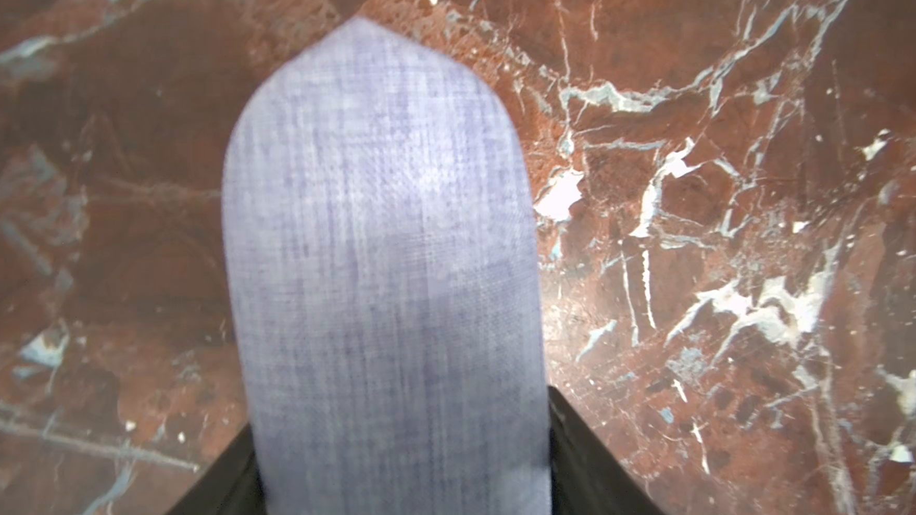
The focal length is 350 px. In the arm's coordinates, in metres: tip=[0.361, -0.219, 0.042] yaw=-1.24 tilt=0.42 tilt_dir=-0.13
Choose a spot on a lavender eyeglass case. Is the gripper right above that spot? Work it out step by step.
Lavender eyeglass case: pixel (386, 248)
Where the gripper would land: (402, 346)
Gap right in the image ≈ -0.011 m
Gap up in the image ≈ 0.046 m
Image right, in the arm's axes = (cos(yaw), sin(yaw)) = (cos(-1.24), sin(-1.24)) = (0.325, -0.946)
Image up, in the arm's axes = (-sin(yaw), cos(yaw)) = (0.946, 0.325)
Move = gap right × image right + gap up × image up = -0.011 × (0.325, -0.946) + 0.046 × (0.946, 0.325) = (0.040, 0.025) m
New position = tip + move = (0.361, -0.219) + (0.040, 0.025) = (0.401, -0.194) m
Distance to move = √(0.040² + 0.025²) = 0.047 m
Lined up (within 0.02 m)? 0.047 ≥ 0.02, so no
